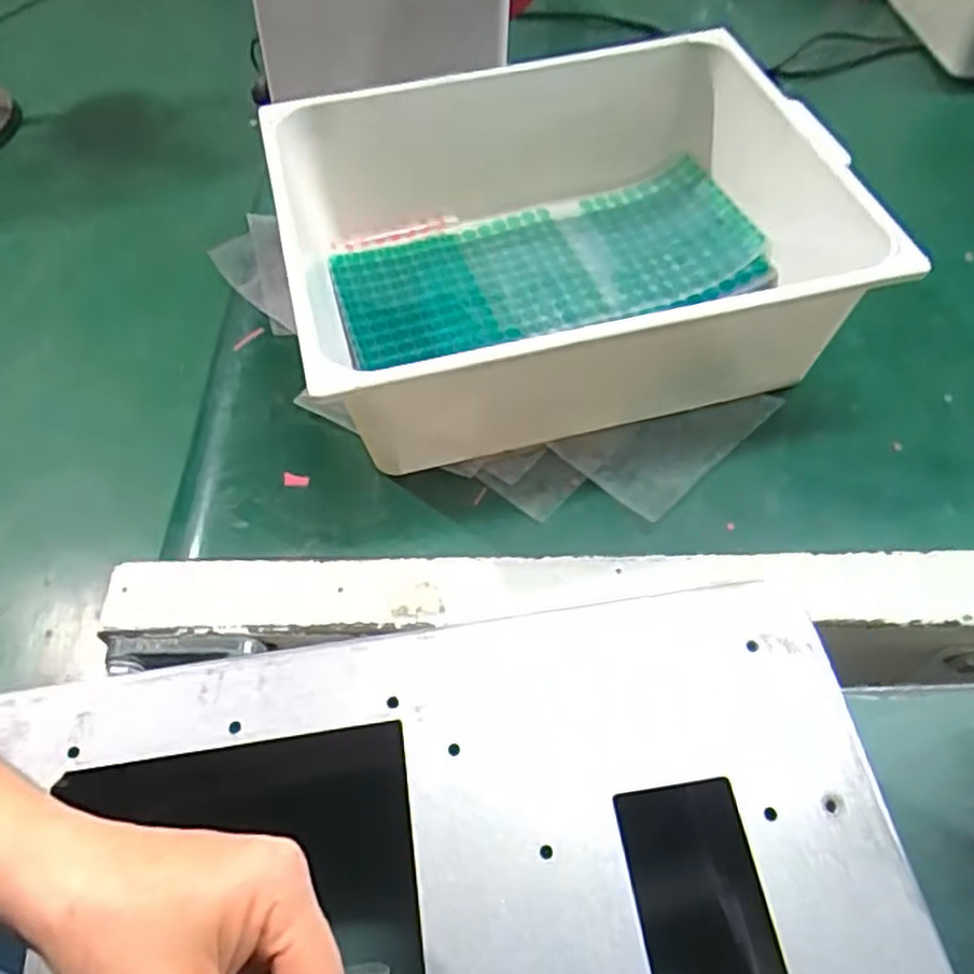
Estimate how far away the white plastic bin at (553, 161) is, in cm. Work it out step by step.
Edge pixels: (304, 366), (928, 257)
Physical span ~ 44.4 cm
Span in pixels = sqrt((928 - 304)**2 + (366 - 257)**2) = 633 px
Focal length ~ 770 px
Depth = focal length * physical span / span in pixels = 770 * 44.4 / 633 = 54.0 cm
